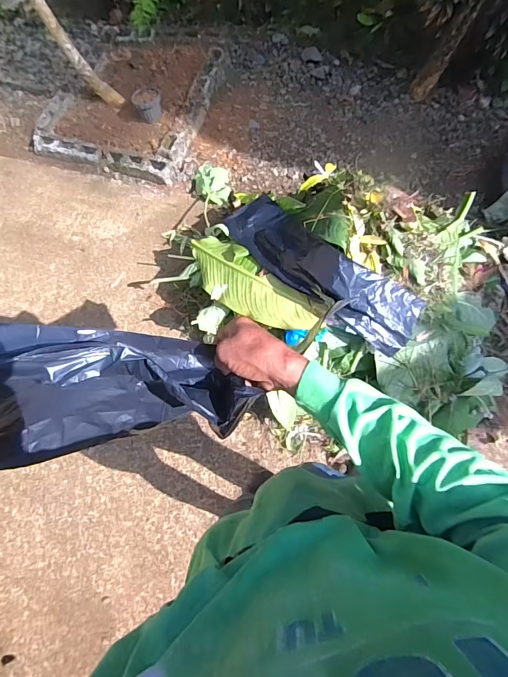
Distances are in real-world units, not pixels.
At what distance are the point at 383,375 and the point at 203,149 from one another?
1415 millimetres

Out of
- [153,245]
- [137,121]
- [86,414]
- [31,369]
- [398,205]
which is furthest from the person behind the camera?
[137,121]

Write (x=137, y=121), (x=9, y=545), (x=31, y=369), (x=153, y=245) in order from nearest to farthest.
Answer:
(x=31, y=369) < (x=9, y=545) < (x=153, y=245) < (x=137, y=121)

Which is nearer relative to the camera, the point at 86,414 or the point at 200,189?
the point at 86,414

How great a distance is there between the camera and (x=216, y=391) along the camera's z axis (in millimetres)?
496

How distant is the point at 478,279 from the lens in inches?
51.36

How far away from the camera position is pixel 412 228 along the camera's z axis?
119.2 centimetres

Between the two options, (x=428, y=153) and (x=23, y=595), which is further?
(x=428, y=153)

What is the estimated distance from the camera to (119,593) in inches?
50.28

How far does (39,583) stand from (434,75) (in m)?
2.743

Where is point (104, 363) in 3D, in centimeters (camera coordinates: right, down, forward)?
(-16.2, 2.6, 40.8)

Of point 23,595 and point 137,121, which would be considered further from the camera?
point 137,121

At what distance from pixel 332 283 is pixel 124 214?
1182 mm

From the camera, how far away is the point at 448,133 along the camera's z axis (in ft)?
6.211

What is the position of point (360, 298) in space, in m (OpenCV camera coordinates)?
(0.302, -0.117, 1.097)

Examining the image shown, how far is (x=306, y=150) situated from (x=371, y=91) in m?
0.610

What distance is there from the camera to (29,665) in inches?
48.50

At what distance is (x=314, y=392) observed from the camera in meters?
0.392

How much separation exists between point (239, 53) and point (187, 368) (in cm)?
244.7

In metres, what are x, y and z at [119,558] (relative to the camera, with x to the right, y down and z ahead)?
(-0.464, 0.751, 1.317)

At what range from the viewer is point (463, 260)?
1.293m

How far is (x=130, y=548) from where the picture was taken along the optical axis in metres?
1.323

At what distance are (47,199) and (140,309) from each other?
2.777 ft
